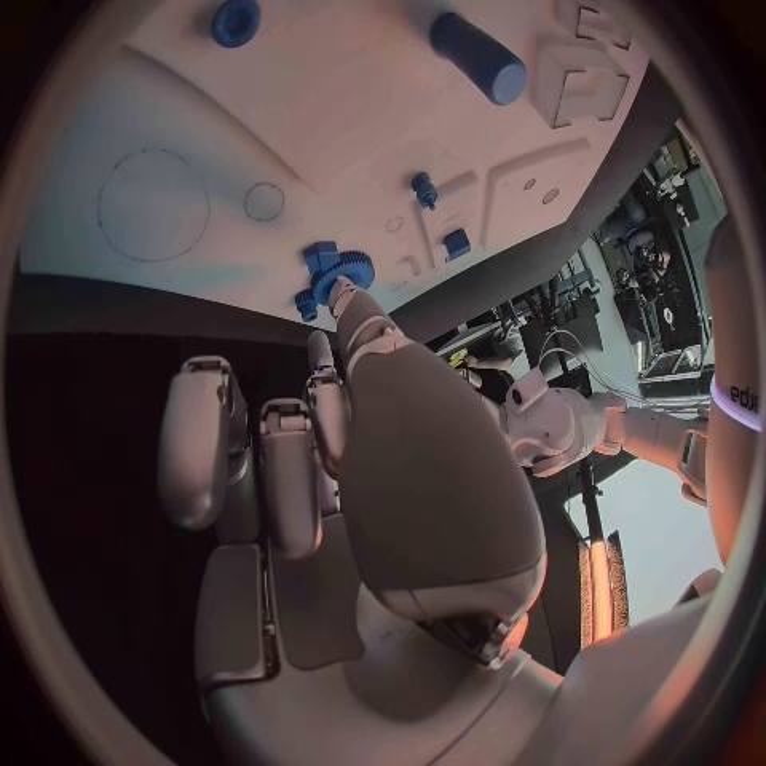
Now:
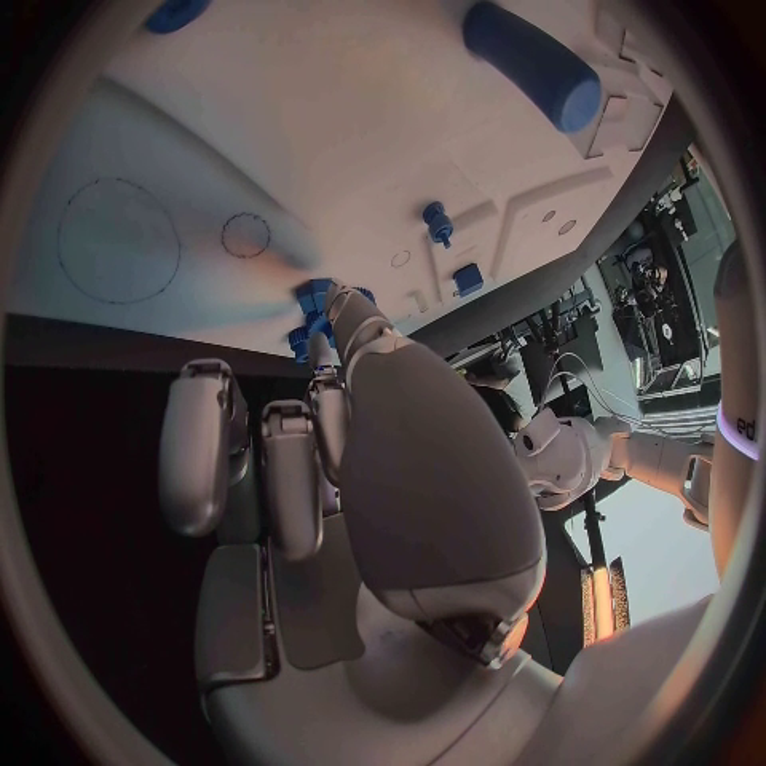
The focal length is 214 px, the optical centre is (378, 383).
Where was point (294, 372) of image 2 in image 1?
[299, 340]
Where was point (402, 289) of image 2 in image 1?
[398, 254]
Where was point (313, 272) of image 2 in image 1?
[319, 235]
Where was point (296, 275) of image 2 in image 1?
[304, 237]
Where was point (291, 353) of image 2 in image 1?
[297, 315]
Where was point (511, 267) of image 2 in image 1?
[500, 235]
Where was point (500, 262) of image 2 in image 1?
[487, 229]
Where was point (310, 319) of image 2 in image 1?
[315, 279]
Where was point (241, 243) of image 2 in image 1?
[260, 208]
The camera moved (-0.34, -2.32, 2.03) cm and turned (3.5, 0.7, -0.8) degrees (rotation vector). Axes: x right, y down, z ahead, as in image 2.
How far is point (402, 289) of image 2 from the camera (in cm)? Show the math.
Match in image 1: (398, 254)
Lens distortion: too large to triangulate
Depth ≈ 18.6 cm
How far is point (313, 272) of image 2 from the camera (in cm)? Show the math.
Match in image 1: (319, 235)
Lens distortion: too large to triangulate
Depth ≈ 12.4 cm
